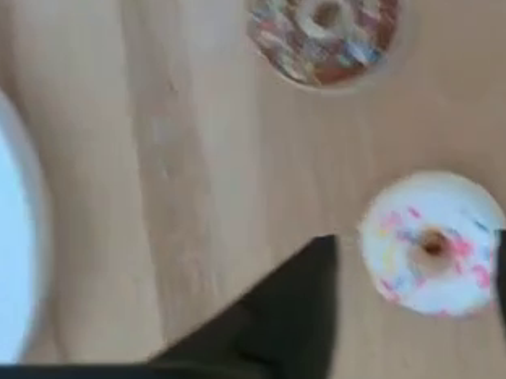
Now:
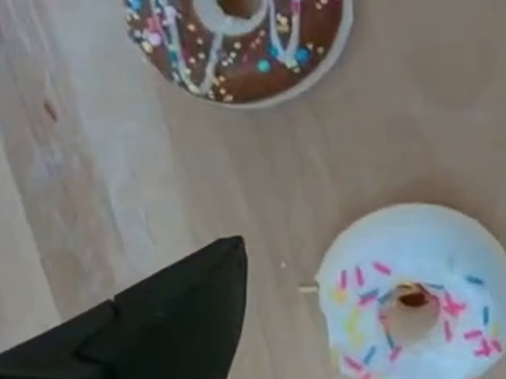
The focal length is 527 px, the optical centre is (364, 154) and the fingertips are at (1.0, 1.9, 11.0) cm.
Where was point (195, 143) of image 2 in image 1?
[279, 120]
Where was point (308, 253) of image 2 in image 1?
[352, 206]
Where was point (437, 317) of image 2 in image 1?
[451, 258]
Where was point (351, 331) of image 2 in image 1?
[387, 261]
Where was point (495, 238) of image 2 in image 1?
[495, 200]
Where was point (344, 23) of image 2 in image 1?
[400, 37]
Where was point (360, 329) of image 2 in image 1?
[394, 261]
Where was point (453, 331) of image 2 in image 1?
[462, 268]
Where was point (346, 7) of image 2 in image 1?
[402, 26]
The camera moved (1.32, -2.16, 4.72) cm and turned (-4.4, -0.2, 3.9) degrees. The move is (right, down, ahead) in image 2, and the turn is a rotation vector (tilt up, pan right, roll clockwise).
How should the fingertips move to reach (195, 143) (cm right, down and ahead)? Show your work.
In image 1: (279, 120)
Lens distortion: small
Without the rotation = (279, 120) rotated by (4.4, 0.2, -3.9) degrees = (277, 85)
Parallax in x = 277 - 195 = 82 px
Pixels from centre = 277 - 364 = -87 px
Depth = (focal length × move right - pixels from centre × move ahead) / parallax = (527 × 1.32 - (-87) × 4.72) / 82 = (695.64 - (-410.64)) / 82 = 1106.28 / 82 = 13.5 cm
Right of the camera = (x - centre x) × depth / focal length = (195 - 364) × 13.5 / 527 = -4.3 cm
Down from the camera = (y - centre y) × depth / focal length = (143 - 154) × 13.5 / 527 = -0.3 cm
Offset = (right, down, depth) - fingertips = (-4.3, -0.3, 13.5) - (1.0, 1.9, 11.0) = (-5.3, -2.2, 2.5) cm
If I closed now, would that point be between the fingertips? no
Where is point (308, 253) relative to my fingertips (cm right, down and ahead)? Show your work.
In image 1: (352, 206)
Lens distortion: small
Without the rotation = (352, 206) rotated by (4.4, 0.2, -3.9) degrees = (356, 166)
Parallax in y = 166 - 253 = -87 px
Pixels from centre = 166 - 154 = 12 px
Depth = (focal length × move down - pixels from centre × move ahead) / parallax = (527 × (-2.16) - 12 × 4.72) / (-87) = (-1138.32 - 56.64) / (-87) = -1194.96 / (-87) = 13.7 cm
Right of the camera = (x - centre x) × depth / focal length = (308 - 364) × 13.7 / 527 = -1.5 cm
Down from the camera = (y - centre y) × depth / focal length = (253 - 154) × 13.7 / 527 = 2.6 cm
Offset = (right, down, depth) - fingertips = (-1.5, 2.6, 13.7) - (1.0, 1.9, 11.0) = (-2.5, 0.7, 2.7) cm
If I closed now, would that point be between the fingertips? no
